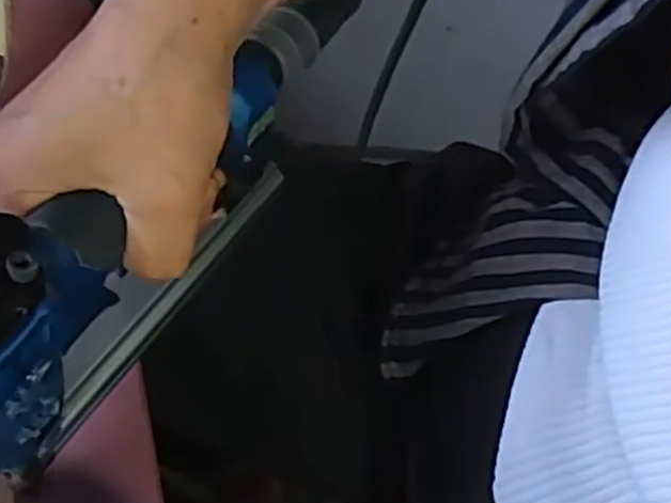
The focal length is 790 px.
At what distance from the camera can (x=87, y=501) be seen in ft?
0.99

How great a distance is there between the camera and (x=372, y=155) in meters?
0.96

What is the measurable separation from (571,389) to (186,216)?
0.456 feet

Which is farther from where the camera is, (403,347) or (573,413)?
(403,347)

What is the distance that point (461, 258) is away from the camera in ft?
1.11

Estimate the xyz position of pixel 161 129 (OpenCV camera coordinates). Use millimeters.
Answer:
(-51, -36, 230)

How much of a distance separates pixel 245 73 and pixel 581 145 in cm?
13.6

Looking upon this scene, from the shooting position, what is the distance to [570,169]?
1.044 feet

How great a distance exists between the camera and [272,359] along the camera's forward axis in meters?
0.44

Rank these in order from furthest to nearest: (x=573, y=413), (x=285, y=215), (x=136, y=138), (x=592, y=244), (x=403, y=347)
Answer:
(x=285, y=215) → (x=403, y=347) → (x=592, y=244) → (x=573, y=413) → (x=136, y=138)

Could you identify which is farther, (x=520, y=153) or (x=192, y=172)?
(x=520, y=153)

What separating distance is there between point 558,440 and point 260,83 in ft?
0.54

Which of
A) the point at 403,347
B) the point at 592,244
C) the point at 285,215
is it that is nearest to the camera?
the point at 592,244

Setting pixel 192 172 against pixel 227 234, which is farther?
pixel 227 234

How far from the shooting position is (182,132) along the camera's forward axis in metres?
0.23

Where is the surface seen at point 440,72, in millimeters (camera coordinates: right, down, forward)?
(143, -245, 1101)

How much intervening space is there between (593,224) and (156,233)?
16.2cm

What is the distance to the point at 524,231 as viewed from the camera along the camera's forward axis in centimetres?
30.9

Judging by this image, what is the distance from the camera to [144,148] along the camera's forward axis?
230 mm

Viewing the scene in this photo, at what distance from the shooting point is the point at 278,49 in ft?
1.01

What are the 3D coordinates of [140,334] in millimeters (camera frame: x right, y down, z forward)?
(-79, 34, 314)

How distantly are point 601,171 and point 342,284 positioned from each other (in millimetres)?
168

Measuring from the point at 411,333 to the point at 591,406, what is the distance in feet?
0.28
